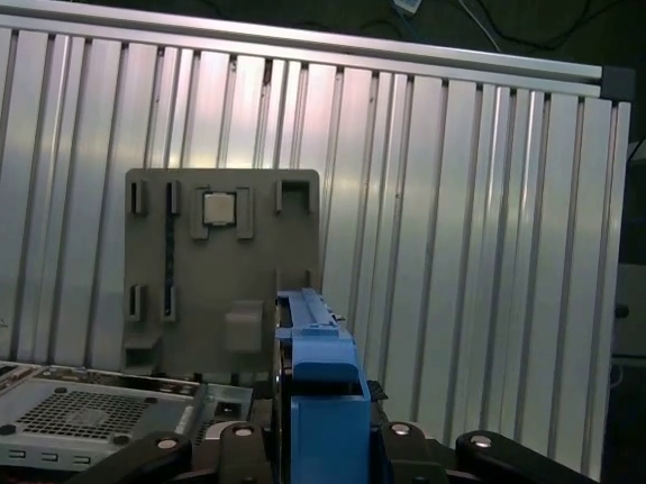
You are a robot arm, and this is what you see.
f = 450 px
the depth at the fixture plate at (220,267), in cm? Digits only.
47.5
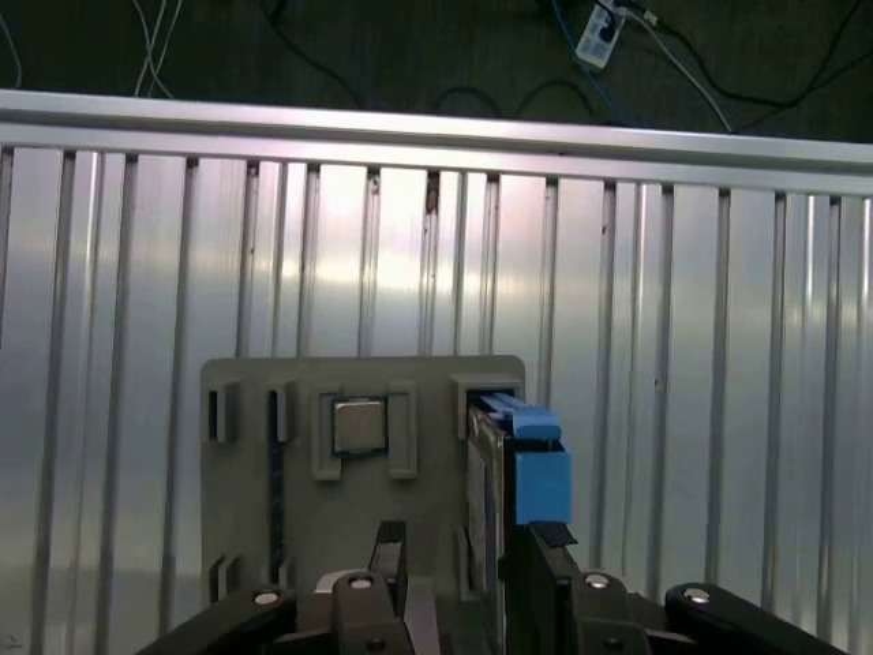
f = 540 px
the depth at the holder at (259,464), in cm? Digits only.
34.1
